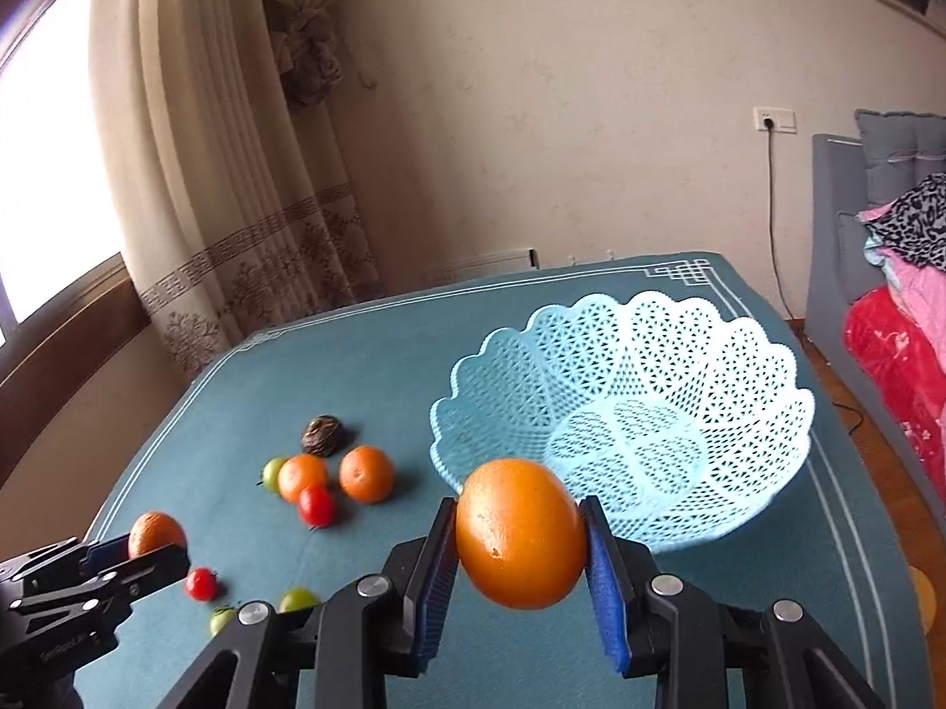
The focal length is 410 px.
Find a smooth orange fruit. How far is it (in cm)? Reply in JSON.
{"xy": [522, 536], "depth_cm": 9.6}
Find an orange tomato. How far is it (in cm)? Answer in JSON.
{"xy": [304, 470], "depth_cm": 26.7}
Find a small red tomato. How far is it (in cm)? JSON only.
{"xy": [315, 500], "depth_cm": 24.8}
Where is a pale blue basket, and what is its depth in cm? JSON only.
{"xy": [658, 407], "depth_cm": 27.5}
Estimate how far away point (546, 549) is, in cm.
9.5
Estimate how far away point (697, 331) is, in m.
0.272
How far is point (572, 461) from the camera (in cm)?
25.6
